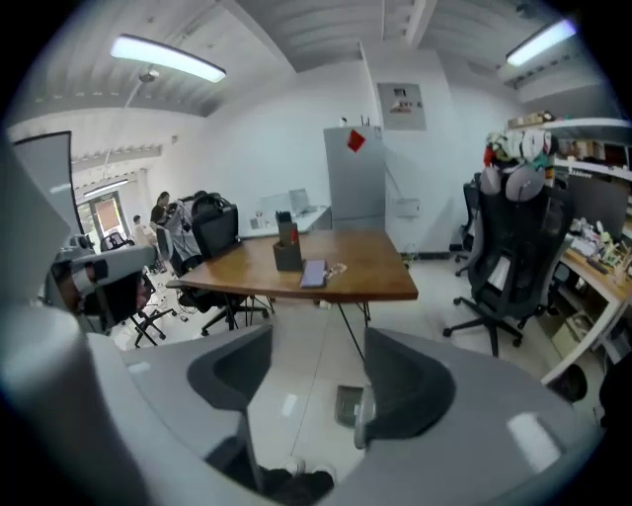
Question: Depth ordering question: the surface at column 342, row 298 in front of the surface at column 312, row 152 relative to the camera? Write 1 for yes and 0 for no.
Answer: 1

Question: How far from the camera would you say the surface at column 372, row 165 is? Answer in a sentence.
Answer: The surface at column 372, row 165 sits 1.17 meters from the camera.

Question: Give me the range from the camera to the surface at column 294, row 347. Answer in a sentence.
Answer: The surface at column 294, row 347 has a depth from the camera of 0.98 meters.

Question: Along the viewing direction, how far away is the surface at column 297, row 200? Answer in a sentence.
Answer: The surface at column 297, row 200 appears at a camera distance of 1.34 meters.

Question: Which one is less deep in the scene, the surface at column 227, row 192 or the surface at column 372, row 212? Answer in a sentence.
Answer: Out of the surface at column 227, row 192 and the surface at column 372, row 212, closest to the camera is the surface at column 372, row 212.

